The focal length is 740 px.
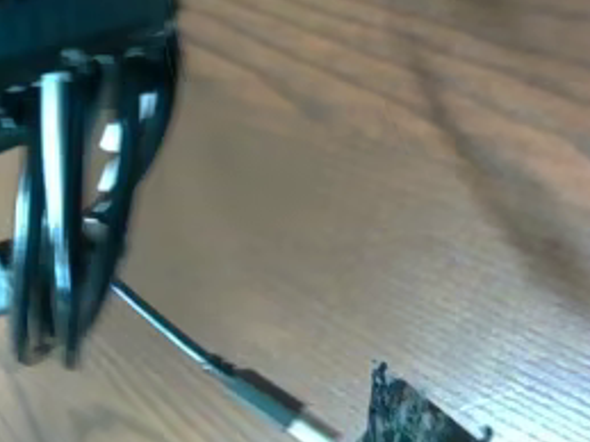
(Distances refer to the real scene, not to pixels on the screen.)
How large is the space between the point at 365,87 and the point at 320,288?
0.299 feet

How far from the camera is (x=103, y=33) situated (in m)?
0.10

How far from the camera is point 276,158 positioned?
36.1 cm

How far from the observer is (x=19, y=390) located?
0.48 m

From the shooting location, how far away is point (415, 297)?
1.026 ft

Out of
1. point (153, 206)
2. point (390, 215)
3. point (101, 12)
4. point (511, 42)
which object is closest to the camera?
point (101, 12)

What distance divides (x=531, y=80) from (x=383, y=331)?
11.4 cm

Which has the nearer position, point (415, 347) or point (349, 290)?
point (415, 347)

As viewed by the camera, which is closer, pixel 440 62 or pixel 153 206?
pixel 440 62

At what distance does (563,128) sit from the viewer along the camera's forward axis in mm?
283

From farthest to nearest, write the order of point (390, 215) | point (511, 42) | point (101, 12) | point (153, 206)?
point (153, 206) → point (390, 215) → point (511, 42) → point (101, 12)

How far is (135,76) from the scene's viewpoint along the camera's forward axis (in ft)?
0.38

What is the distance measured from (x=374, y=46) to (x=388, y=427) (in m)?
0.26

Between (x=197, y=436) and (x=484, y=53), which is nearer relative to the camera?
(x=484, y=53)

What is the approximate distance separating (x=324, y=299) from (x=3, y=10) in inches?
9.94

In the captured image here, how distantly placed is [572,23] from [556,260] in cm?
8.5

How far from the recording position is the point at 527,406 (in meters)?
0.28

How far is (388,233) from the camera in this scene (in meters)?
0.32

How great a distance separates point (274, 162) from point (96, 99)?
0.25 meters

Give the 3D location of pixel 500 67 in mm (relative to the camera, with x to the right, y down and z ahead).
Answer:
(76, -59, 299)

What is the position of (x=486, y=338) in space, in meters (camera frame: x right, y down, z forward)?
(0.069, 0.043, 0.294)

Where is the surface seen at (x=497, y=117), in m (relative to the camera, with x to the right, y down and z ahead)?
(0.075, -0.040, 0.298)

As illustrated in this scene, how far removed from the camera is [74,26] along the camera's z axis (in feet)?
0.34
